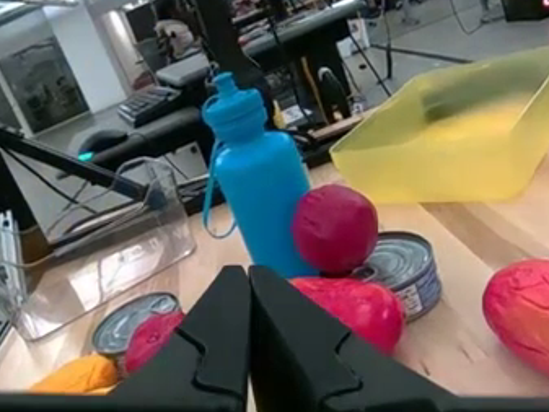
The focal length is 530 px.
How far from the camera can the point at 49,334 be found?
566 mm

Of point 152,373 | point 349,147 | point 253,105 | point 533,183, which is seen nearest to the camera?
point 152,373

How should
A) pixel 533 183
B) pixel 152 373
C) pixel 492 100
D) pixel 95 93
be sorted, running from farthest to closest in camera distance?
pixel 95 93
pixel 492 100
pixel 533 183
pixel 152 373

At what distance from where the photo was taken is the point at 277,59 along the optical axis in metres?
1.231

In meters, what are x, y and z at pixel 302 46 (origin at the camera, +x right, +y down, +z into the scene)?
(0.059, -0.366, 1.228)

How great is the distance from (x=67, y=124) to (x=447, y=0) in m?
4.460

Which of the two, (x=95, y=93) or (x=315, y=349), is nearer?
(x=315, y=349)

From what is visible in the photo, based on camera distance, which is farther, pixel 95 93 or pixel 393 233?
pixel 95 93

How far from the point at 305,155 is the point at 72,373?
477 millimetres

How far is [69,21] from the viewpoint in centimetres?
514.6

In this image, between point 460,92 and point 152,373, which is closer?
point 152,373

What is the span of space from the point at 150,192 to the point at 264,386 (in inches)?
26.56

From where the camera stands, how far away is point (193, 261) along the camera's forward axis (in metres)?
0.618

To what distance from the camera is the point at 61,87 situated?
206.93 inches

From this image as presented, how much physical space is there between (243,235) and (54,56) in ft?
17.885

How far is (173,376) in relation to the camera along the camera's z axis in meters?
0.061

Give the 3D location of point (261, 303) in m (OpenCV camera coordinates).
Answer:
(-0.002, 0.016, 0.087)

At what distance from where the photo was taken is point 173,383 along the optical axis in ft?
0.195

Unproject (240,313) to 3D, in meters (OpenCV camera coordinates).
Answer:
(-0.005, 0.016, 0.081)

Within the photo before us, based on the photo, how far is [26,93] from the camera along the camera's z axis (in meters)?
5.112

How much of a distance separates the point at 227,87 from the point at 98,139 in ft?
2.672

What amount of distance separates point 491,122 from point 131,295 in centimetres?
48.3

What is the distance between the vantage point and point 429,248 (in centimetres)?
42.2
